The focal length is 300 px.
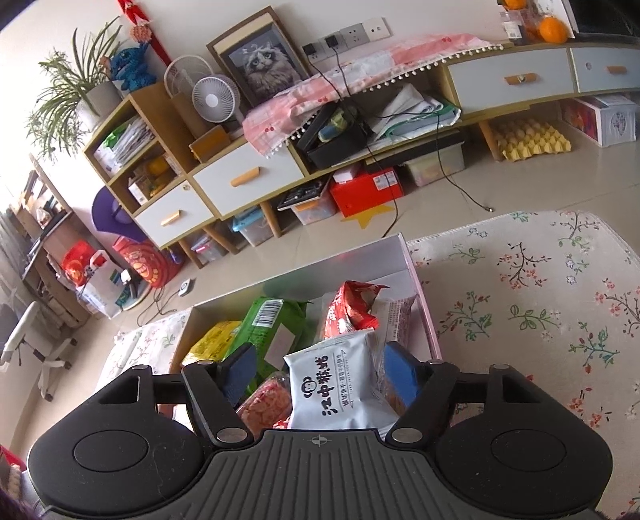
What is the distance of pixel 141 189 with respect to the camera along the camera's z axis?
105.3cm

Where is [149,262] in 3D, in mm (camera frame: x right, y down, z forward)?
(-872, -72, 1345)

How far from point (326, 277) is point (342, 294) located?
2.87 inches

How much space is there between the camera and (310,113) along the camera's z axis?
0.802 meters

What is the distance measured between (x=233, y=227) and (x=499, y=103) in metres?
1.071

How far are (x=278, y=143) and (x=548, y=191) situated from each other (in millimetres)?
847

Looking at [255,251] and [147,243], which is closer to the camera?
[255,251]

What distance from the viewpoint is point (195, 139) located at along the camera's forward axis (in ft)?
3.329

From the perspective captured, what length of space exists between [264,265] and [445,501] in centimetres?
107.9

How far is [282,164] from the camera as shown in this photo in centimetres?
92.6

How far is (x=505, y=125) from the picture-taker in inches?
34.81

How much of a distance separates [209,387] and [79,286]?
1932 millimetres

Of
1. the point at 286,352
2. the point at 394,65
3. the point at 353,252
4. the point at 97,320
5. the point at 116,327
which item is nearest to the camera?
the point at 286,352

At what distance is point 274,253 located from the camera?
3.661 feet

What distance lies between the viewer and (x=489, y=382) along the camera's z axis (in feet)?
0.243

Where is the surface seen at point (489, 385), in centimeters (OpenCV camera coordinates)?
(4.9, 3.2, 7.2)

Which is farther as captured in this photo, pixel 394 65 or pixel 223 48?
pixel 223 48

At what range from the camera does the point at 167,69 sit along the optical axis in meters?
0.837

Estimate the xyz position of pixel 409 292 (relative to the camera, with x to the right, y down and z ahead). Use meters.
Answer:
(0.082, 0.015, 0.266)

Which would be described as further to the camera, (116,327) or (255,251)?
(116,327)

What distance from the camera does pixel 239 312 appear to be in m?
0.330

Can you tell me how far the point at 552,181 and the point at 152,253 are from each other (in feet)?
5.582

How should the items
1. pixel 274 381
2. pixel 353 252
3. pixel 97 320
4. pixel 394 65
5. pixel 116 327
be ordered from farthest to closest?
pixel 97 320, pixel 116 327, pixel 394 65, pixel 353 252, pixel 274 381
